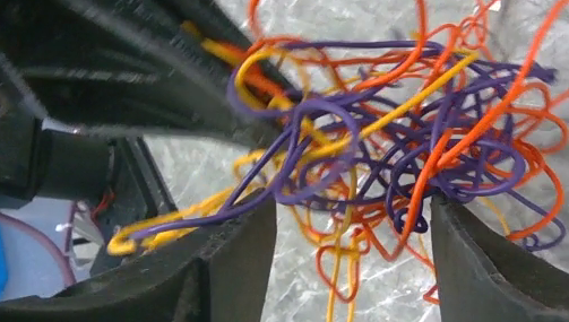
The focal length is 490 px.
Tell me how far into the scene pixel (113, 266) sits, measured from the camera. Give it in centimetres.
48.0 cm

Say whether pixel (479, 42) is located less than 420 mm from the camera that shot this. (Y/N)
Y

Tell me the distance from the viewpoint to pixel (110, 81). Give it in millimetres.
165 mm

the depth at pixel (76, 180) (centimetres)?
47.5 cm

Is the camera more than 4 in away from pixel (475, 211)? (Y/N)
Y

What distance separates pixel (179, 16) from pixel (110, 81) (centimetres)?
3.9 cm

